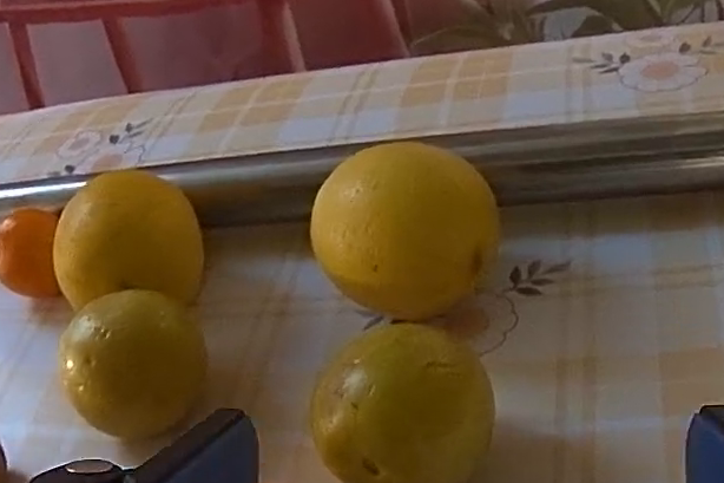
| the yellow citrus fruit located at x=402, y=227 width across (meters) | 0.056 |
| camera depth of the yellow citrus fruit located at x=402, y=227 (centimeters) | 25.5 |
